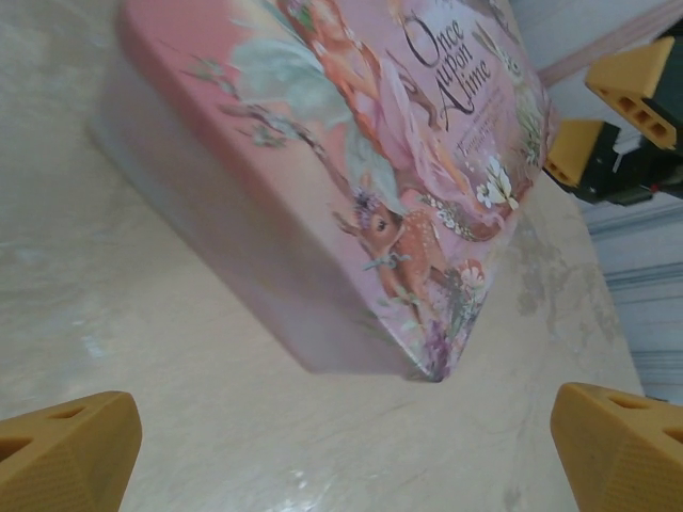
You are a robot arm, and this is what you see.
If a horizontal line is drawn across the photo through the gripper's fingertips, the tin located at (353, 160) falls above it.
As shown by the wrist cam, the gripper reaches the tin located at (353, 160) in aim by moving up.
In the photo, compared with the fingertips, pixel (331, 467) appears lower.
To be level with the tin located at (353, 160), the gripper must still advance 9.1 cm.
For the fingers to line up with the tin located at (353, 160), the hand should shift 0.5 cm to the right.
